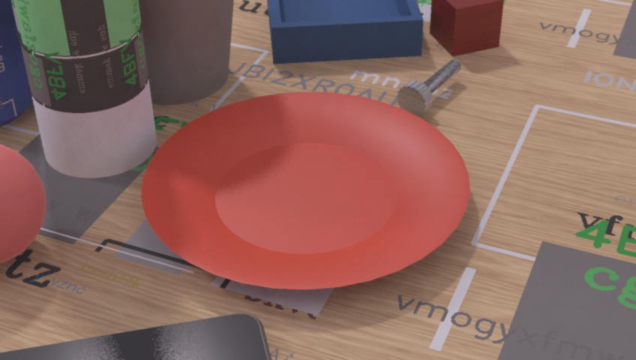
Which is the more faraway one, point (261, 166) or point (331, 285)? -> point (261, 166)
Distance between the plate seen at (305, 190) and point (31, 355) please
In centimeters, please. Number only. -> 15.9
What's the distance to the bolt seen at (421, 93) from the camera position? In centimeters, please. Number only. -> 54.9
